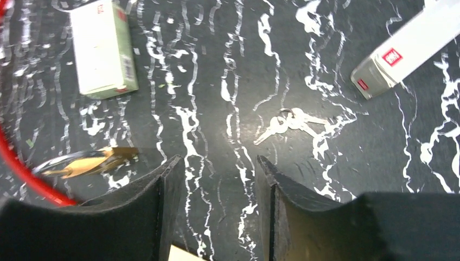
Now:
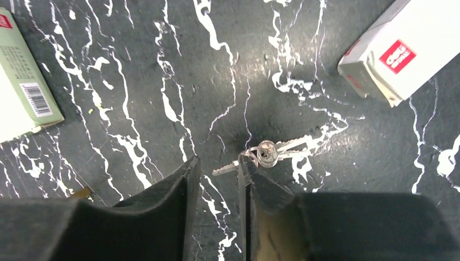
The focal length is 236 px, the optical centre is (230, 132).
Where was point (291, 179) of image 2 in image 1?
[311, 156]
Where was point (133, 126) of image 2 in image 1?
[193, 101]
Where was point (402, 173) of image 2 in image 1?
[395, 158]
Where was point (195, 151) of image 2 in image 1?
[238, 126]
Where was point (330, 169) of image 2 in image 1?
[342, 150]
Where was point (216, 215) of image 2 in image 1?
[245, 182]
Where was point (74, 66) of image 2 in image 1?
[159, 53]
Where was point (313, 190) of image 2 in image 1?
[328, 166]
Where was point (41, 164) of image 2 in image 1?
[102, 124]
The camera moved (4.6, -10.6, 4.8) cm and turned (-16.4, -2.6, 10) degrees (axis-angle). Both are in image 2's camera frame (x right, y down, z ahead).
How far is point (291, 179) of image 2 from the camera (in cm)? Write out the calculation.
In image 1: (311, 156)
Lens distortion: small
Without the rotation = (311, 156) rotated by (16.4, 2.6, -10) degrees = (322, 72)
Parallax in y = 72 − 179 = -107 px
Pixels from centre = 72 − 132 = -60 px
Depth = (focal length × move down − pixels from centre × move ahead) ÷ parallax = (236 × (-10.6) − (-60) × 4.8) ÷ (-107) = (-2501.6 − (-288)) ÷ (-107) = -2213.6 ÷ (-107) = 20.7 cm
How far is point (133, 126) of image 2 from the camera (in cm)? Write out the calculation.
In image 1: (193, 101)
Lens distortion: small
Without the rotation = (193, 101) rotated by (16.4, 2.6, -10) degrees = (190, 35)
Parallax in y = 35 − 126 = -91 px
Pixels from centre = 35 − 132 = -97 px
Depth = (focal length × move down − pixels from centre × move ahead) ÷ parallax = (236 × (-10.6) − (-97) × 4.8) ÷ (-91) = (-2501.6 − (-465.6)) ÷ (-91) = -2036 ÷ (-91) = 22.4 cm
